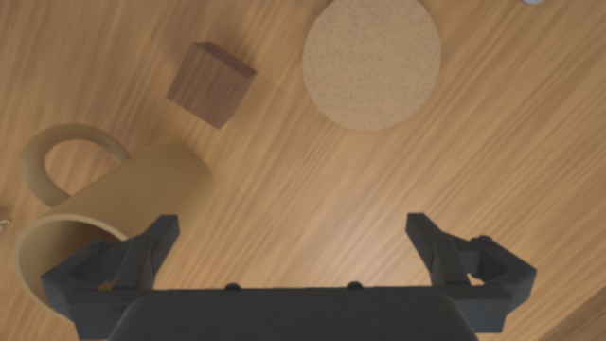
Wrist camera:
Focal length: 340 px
The block at (210, 83) sits 8 inches from the camera.
Between the surface at (228, 27) and the mug at (106, 203), the nearer to the camera turns out to be the mug at (106, 203).
Measured from the camera, the coaster at (371, 62) is 9 inches away.
Checking the surface at (133, 67) against the surface at (57, 134), the farther from the camera turns out to be the surface at (133, 67).
The depth of the surface at (264, 105) is 9 inches.
The distance between the camera and the surface at (563, 11) comes out to 8 inches.
Seen from the camera, the surface at (466, 152) lies at a depth of 10 inches.
The camera depth at the surface at (328, 211) is 11 inches.
